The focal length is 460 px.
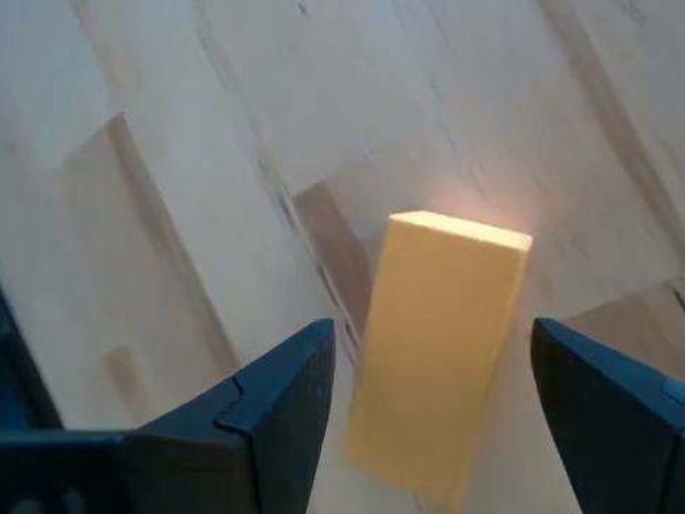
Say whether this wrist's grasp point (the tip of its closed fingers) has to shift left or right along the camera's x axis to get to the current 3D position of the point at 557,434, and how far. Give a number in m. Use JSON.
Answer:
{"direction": "right", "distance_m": 0.020}

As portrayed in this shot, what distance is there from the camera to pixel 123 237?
0.170 m

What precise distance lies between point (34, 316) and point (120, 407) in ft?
0.173

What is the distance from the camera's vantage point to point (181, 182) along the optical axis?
0.156m

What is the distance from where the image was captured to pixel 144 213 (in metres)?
0.164

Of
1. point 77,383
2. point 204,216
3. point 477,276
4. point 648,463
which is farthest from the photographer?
point 77,383

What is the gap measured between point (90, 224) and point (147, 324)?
4.2 cm

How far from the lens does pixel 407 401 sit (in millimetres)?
96

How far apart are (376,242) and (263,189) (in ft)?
0.129

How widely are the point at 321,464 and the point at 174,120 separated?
11.8 centimetres

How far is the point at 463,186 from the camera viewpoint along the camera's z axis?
0.381 ft

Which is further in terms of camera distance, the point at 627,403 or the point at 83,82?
the point at 83,82

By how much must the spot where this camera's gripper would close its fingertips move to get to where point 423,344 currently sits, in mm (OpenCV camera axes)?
(-6, -1, -14)

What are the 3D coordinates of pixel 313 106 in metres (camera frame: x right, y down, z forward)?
(-0.008, -0.042, 0.132)

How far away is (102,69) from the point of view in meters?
0.165

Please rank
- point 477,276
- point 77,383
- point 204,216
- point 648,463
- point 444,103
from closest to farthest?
1. point 648,463
2. point 477,276
3. point 444,103
4. point 204,216
5. point 77,383

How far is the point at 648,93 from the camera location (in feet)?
0.313

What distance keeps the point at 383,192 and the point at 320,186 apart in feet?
0.063

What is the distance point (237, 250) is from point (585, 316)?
0.335 feet

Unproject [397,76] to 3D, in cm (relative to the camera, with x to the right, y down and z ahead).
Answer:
(1.5, -4.7, 12.1)

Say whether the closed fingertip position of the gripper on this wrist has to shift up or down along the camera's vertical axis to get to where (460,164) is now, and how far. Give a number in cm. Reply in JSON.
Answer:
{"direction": "up", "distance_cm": 4.2}

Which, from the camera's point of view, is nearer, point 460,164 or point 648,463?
point 648,463

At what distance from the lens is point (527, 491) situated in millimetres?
117

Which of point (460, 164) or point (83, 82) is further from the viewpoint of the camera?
point (83, 82)

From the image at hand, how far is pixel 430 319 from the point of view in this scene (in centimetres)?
9.2

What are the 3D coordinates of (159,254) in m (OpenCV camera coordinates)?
(-0.061, -0.001, 0.164)

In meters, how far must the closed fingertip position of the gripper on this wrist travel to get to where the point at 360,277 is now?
0.033
